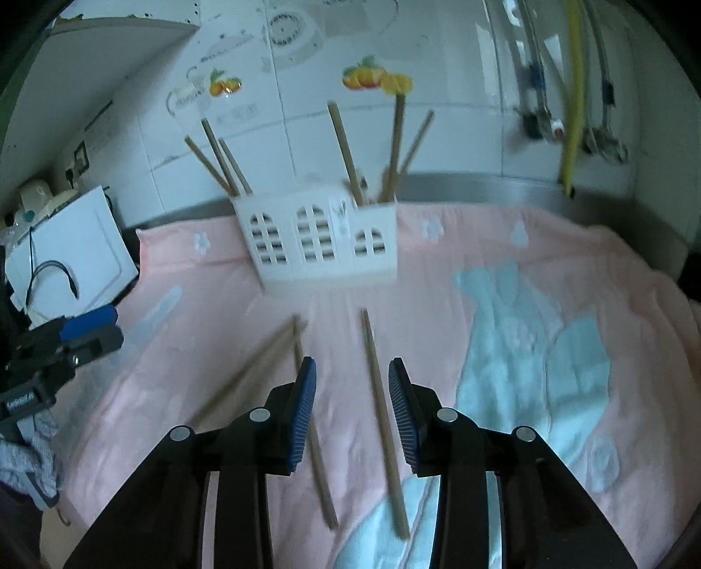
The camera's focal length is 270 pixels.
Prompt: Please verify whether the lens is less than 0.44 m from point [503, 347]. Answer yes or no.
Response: yes

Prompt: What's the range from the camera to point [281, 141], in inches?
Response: Roughly 14.5 in.

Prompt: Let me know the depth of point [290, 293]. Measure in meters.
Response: Looks like 0.360 m.

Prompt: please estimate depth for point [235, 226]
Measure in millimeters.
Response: 429 mm from the camera.

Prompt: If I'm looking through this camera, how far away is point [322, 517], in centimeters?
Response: That's 14.3 cm.

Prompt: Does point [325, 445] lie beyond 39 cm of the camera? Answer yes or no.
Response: no

